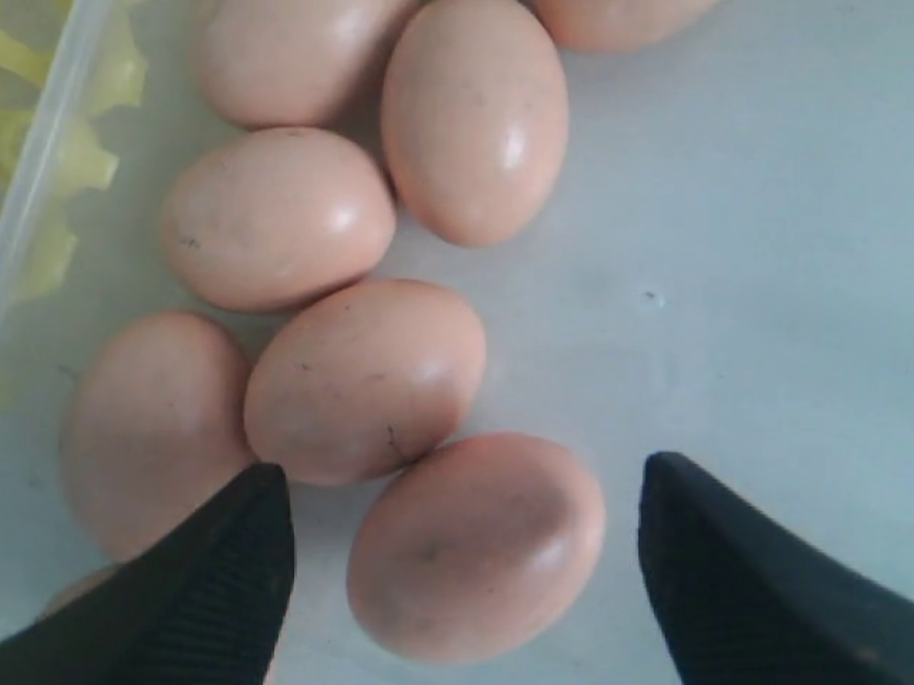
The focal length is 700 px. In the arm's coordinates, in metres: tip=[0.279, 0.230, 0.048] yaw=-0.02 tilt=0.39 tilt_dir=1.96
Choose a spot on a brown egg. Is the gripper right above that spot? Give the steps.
Brown egg: at (479, 555)
Where the gripper would land: (480, 478)
Error right in the image ≈ 0.001 m
Error up in the image ≈ -0.014 m
Image right, in the arm's axes = (cos(yaw), sin(yaw)) = (cos(-0.02), sin(-0.02)) = (1.000, -0.020)
Image up, in the arm's axes = (-sin(yaw), cos(yaw)) = (0.020, 1.000)
Move = error right × image right + error up × image up = 0.001 × (1.000, -0.020) + (-0.014) × (0.020, 1.000) = (0.001, -0.014) m
Target = tip + move = (0.279, 0.230) + (0.001, -0.014) = (0.280, 0.216) m
Distance to move = √(0.001² + (-0.014)²) = 0.014 m
Lined up (within 0.02 m)? 0.014 < 0.02, so yes
